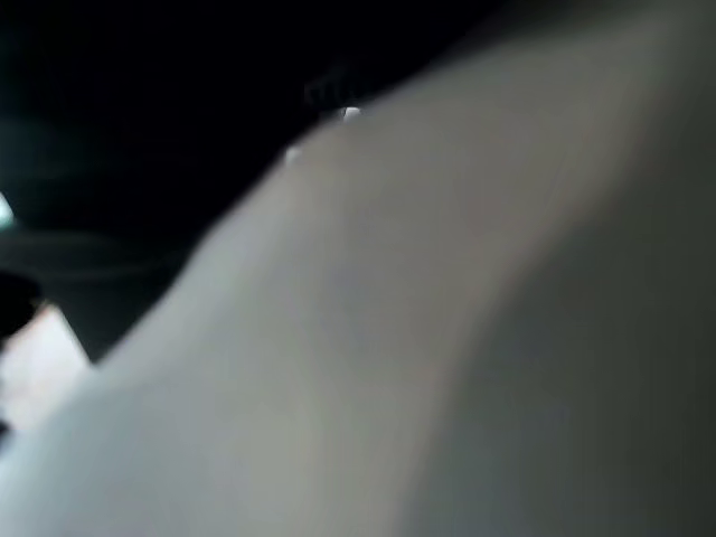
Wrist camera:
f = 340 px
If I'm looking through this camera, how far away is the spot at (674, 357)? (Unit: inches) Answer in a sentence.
The spot at (674, 357) lies at roughly 2.8 inches from the camera.

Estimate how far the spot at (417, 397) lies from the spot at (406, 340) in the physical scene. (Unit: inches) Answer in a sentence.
As the crow flies, the spot at (406, 340) to the spot at (417, 397) is 0.5 inches.

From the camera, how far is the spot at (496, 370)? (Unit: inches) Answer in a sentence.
The camera's distance to the spot at (496, 370) comes out to 3.1 inches.

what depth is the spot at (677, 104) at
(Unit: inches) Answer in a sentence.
The spot at (677, 104) sits 3.4 inches from the camera.

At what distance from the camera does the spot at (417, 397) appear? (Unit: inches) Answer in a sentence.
The estimated depth of the spot at (417, 397) from the camera is 3.2 inches.

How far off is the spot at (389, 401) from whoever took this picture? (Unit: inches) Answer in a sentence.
The distance between the lens and the spot at (389, 401) is 3.3 inches.

